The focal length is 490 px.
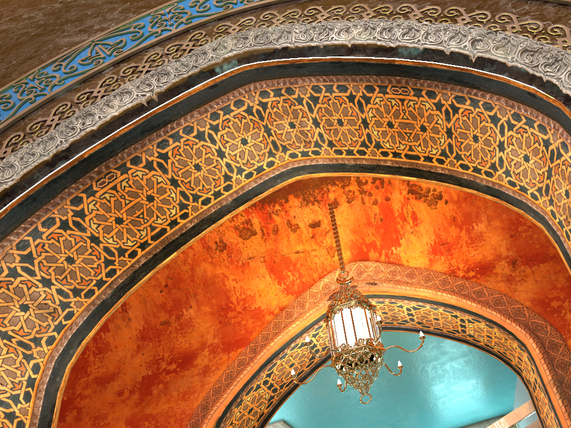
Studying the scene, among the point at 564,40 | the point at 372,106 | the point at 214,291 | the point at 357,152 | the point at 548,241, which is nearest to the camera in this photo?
the point at 564,40

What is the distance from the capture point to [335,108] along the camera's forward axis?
359 cm

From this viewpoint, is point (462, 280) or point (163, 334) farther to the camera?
point (163, 334)

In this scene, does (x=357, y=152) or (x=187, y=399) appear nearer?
(x=357, y=152)

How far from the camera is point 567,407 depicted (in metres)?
4.06

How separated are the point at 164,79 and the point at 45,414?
7.58 ft

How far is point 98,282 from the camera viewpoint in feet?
12.8

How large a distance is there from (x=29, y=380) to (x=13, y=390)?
0.14 metres

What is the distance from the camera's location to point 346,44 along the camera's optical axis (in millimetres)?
3139

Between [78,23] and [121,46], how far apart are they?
2.55 feet

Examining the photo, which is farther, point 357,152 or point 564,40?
point 357,152

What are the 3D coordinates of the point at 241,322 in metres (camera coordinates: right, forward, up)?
(-0.49, 6.07, -1.31)

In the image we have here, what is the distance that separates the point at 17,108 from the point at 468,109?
10.2 ft

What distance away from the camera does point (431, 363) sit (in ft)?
25.9

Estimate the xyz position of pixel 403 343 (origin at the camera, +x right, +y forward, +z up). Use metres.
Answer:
(1.80, 7.13, -1.97)

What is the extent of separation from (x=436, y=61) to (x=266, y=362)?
4.04 m

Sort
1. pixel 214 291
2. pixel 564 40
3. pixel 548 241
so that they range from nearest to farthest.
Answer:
pixel 564 40 → pixel 548 241 → pixel 214 291

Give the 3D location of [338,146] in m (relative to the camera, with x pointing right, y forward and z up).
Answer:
(0.41, 3.91, 0.53)

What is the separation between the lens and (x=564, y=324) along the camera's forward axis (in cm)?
460

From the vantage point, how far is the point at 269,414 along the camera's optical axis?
6304 millimetres

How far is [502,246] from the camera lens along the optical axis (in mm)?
5409

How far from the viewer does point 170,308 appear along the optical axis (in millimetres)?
6314

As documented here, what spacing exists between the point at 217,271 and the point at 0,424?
3.12 m
